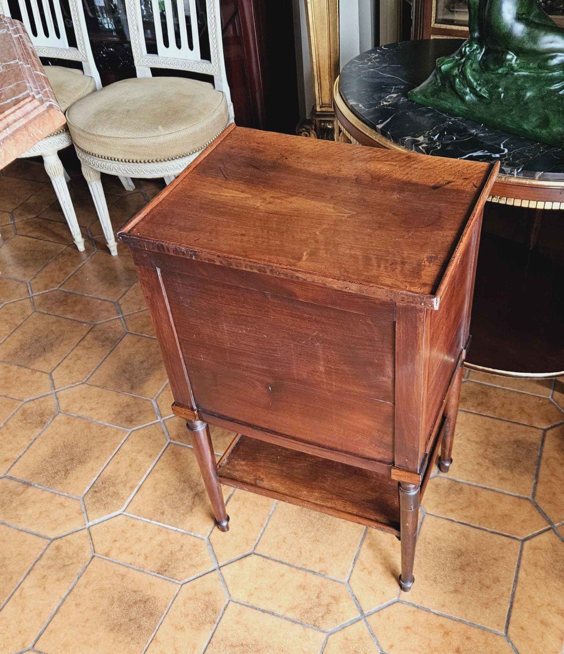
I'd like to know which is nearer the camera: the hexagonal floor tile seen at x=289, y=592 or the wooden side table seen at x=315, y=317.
the wooden side table
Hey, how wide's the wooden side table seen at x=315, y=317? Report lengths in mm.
496 millimeters
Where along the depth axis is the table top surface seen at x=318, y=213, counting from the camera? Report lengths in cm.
160.1 centimeters
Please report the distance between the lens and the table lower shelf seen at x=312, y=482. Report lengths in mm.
1914 millimeters
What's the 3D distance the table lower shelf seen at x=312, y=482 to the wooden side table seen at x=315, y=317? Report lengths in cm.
47.1 centimeters
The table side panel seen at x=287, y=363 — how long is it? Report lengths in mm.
383 millimeters
